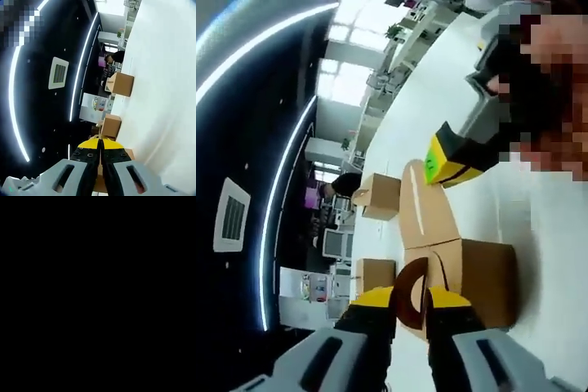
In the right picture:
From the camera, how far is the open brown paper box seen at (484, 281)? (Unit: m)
Maybe 0.11 m.
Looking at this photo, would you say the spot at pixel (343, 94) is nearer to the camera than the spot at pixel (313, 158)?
Yes.
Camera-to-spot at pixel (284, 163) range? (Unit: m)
4.03 m from the camera.
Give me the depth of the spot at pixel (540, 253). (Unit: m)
Close to 0.11 m.
